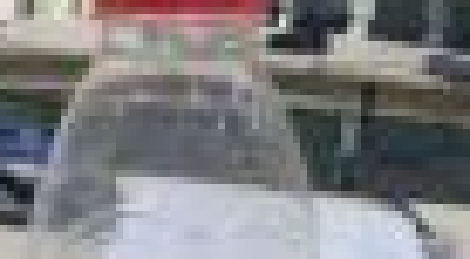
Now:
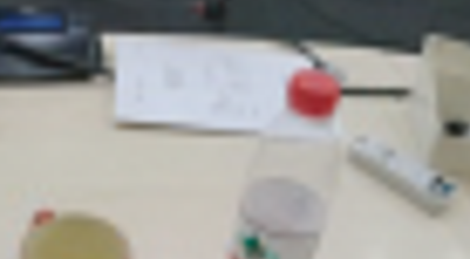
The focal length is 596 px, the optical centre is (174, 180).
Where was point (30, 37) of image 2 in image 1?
[19, 165]
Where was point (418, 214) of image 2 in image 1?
out of view
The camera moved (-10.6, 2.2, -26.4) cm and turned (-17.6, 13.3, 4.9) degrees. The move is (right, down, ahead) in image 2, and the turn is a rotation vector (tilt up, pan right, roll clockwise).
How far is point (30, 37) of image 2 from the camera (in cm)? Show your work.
In image 1: (19, 165)
Lens distortion: too large to triangulate
Estimated depth ≈ 80.1 cm
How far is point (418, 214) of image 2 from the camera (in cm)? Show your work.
In image 1: out of view, so can't triangulate
Estimated depth ≈ 63.5 cm
